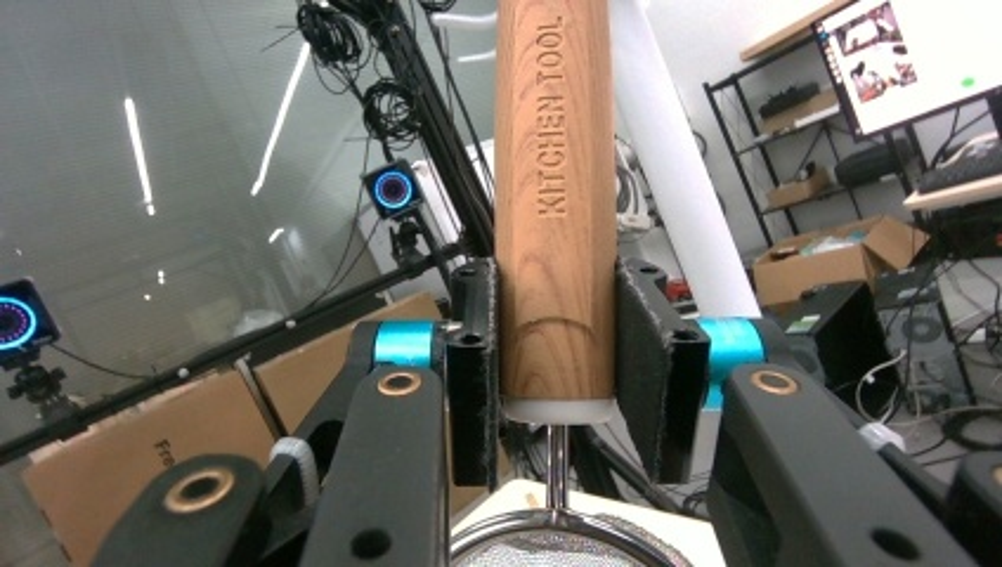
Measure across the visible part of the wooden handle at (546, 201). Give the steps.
True size ≈ 2.6 cm
Edge pixels: (497, 201), (613, 201)
Apparent size = 613 - 497 = 116 px
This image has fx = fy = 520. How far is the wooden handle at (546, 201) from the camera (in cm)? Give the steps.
Depth = focal length · true size / apparent size = 520 · 2.6 / 116 = 11.7 cm
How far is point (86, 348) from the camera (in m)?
2.344
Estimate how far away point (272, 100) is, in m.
2.716
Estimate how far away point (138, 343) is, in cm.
241.5
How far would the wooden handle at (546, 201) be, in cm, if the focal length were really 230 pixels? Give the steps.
Depth = focal length · true size / apparent size = 230 · 2.6 / 116 = 5.2 cm
